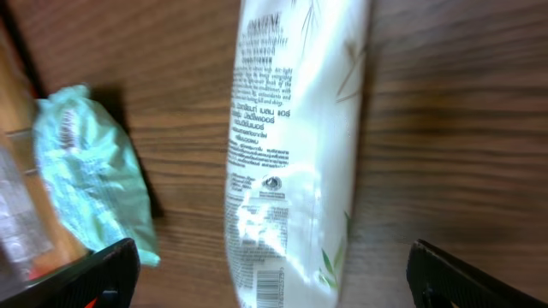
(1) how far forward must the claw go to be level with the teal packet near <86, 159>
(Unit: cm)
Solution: 8.9 cm
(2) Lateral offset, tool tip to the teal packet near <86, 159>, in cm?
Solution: left: 12.1 cm
